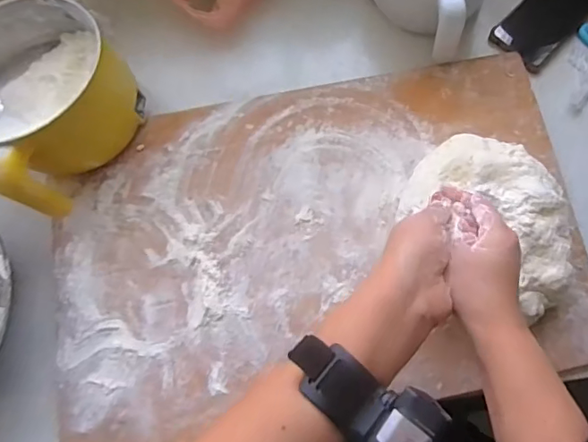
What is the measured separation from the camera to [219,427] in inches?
12.73

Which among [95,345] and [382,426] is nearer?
[382,426]

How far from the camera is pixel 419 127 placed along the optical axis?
0.578 metres

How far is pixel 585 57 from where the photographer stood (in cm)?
57.1

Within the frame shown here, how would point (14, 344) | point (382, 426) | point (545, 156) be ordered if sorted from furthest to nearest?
point (14, 344), point (545, 156), point (382, 426)

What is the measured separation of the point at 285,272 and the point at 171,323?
0.416ft

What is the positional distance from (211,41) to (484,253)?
48.1 cm

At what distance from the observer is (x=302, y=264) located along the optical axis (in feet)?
1.873

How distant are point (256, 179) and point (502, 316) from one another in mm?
331

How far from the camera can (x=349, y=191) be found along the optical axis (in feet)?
1.891

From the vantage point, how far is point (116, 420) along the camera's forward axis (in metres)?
0.570

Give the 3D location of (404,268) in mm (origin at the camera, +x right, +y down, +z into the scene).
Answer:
(79, 33, 359)

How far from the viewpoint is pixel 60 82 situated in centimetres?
60.5

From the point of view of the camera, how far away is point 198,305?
22.68 inches

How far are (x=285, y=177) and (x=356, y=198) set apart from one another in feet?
0.276

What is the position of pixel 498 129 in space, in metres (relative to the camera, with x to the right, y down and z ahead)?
(0.241, -0.107, 0.565)

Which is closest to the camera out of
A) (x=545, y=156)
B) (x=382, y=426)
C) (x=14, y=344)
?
(x=382, y=426)

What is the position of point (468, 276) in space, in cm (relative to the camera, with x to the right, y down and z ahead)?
(12.8, 4.1, 36.5)

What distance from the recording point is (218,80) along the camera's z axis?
0.735 m

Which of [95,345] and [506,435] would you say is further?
[95,345]

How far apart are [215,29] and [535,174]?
1.423ft

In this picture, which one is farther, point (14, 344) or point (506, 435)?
point (14, 344)
